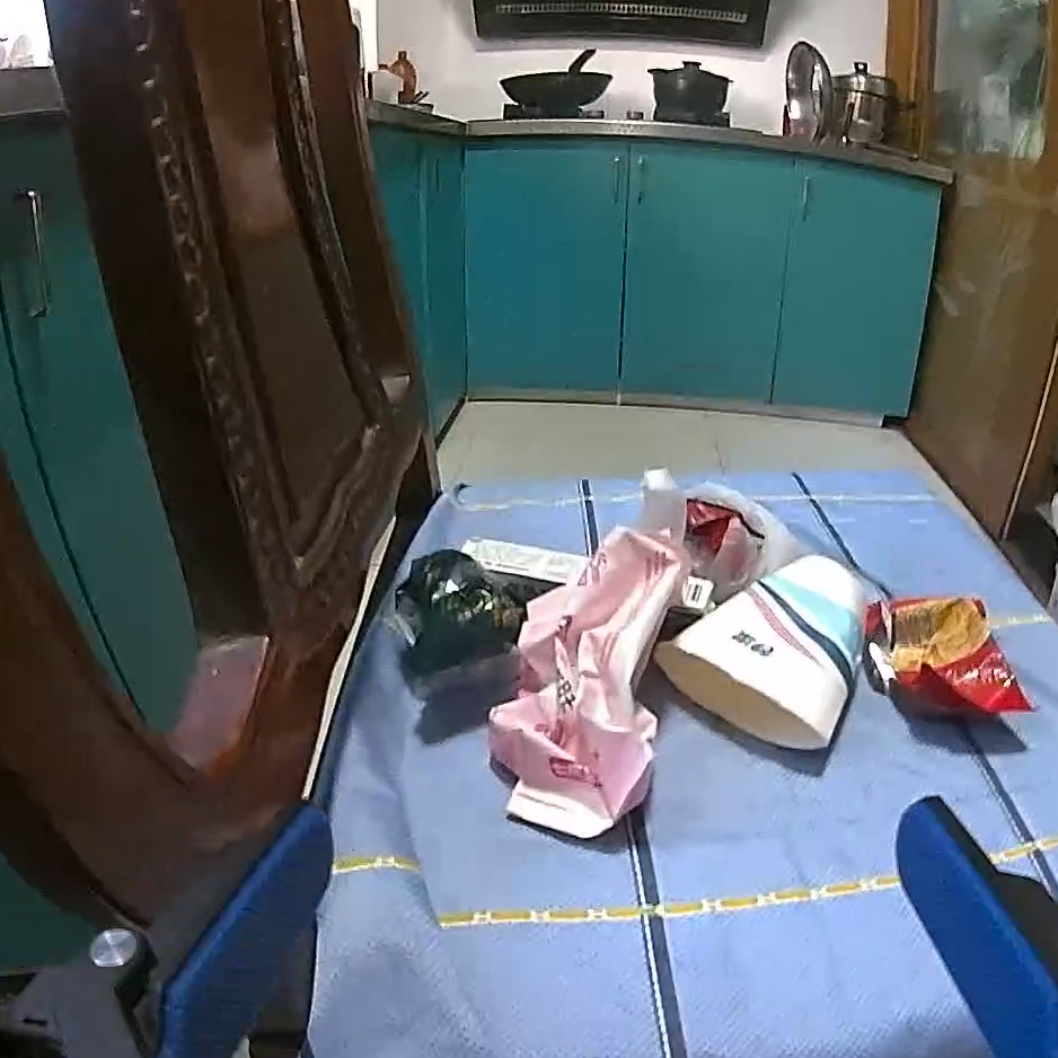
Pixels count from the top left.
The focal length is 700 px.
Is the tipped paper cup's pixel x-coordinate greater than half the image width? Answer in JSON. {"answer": "yes"}
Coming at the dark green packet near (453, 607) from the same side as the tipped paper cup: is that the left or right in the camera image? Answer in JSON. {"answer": "right"}
